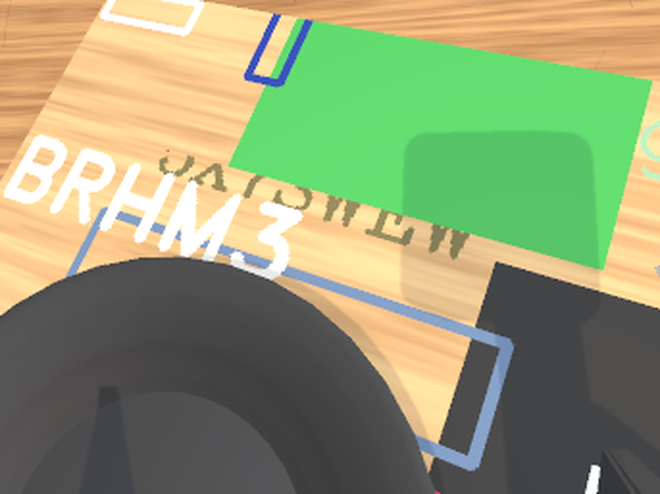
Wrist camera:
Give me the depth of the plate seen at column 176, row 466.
18.8 cm

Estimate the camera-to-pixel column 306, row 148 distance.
21.8 cm

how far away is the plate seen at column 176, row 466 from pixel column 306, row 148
9.5 cm

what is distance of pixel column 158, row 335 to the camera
19.3 cm

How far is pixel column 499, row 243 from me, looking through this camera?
19.7 cm

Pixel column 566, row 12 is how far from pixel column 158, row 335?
15.0 cm

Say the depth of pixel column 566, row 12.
21.8 cm

